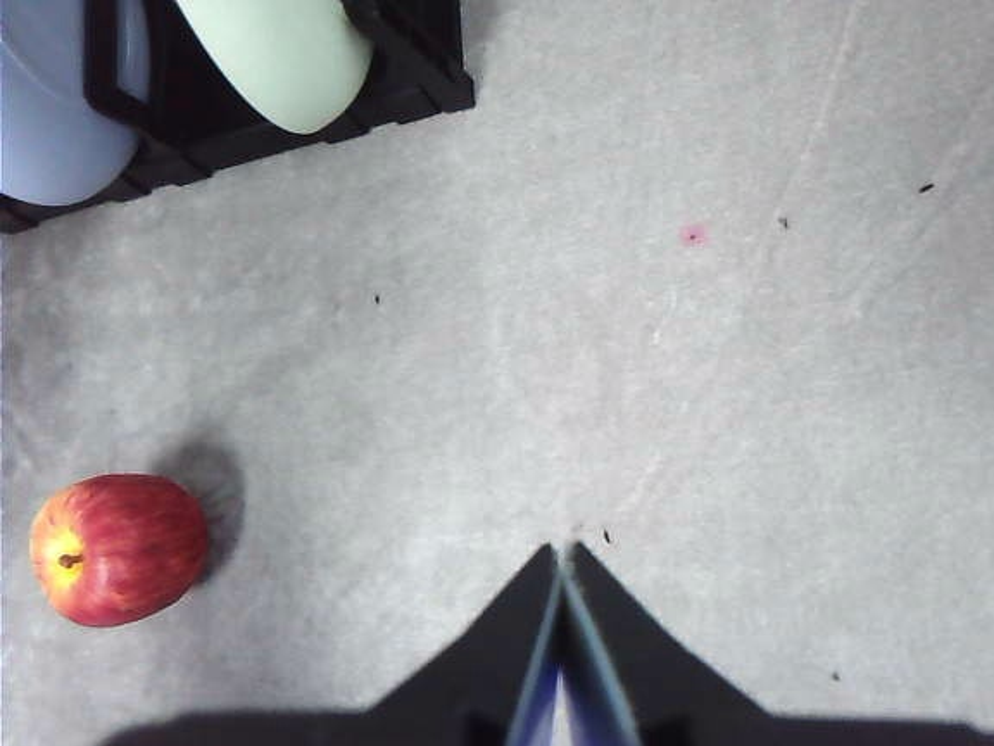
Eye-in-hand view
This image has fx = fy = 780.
**Which way, and how far, should the hand shift sideways to be centered on the apple at column 116, row 539? In inches, please. Just the number. Count right as positive.**
-8.1

**How far forward along the gripper's pointing direction does the apple at column 116, row 539 sit relative to the gripper's fingertips? In inches, please. Just the number.**
7.8

